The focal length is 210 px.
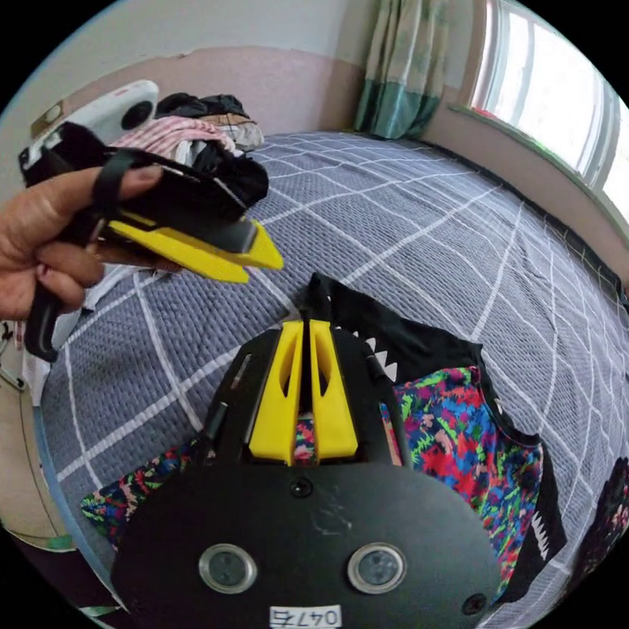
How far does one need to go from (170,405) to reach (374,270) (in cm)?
27.5

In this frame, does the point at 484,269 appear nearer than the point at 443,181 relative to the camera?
Yes

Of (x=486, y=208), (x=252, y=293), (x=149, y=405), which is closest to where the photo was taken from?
(x=149, y=405)

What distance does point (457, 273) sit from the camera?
281mm

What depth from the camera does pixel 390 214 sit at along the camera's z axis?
359 mm

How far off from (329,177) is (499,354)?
48.4 centimetres

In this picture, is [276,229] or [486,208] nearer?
[276,229]

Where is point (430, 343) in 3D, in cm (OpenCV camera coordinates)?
(12.4, 3.0, 20.2)

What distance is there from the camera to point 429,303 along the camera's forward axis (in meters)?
0.242

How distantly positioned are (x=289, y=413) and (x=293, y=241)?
10.20 inches

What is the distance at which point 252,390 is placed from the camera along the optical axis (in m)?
0.075

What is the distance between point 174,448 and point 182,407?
0.038 metres

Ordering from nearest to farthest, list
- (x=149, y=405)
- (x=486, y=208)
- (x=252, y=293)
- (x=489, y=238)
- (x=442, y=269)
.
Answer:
1. (x=149, y=405)
2. (x=252, y=293)
3. (x=442, y=269)
4. (x=489, y=238)
5. (x=486, y=208)

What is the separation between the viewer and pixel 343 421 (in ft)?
0.214

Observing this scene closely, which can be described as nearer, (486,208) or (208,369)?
(208,369)

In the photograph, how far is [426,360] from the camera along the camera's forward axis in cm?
19.2

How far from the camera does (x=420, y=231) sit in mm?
335

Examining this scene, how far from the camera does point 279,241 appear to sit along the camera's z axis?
0.284 m

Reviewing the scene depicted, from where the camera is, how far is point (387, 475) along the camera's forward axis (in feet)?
0.143

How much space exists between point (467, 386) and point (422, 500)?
18.8 centimetres

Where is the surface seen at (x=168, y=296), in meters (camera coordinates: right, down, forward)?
(-0.175, -0.024, 0.218)

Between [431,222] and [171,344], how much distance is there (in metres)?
0.472

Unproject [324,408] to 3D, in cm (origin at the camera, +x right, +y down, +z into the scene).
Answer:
(0.4, 3.3, 7.0)
